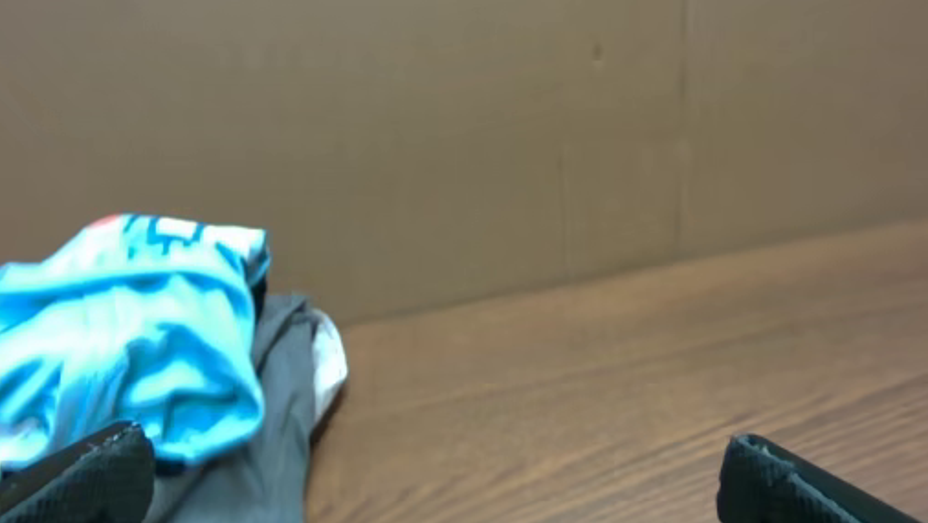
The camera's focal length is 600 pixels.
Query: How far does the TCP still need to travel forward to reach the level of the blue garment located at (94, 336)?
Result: 196 mm
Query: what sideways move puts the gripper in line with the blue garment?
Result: left 187 mm
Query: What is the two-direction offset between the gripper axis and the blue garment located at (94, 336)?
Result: left 187 mm, then down 113 mm
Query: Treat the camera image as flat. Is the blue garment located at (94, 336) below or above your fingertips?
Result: above
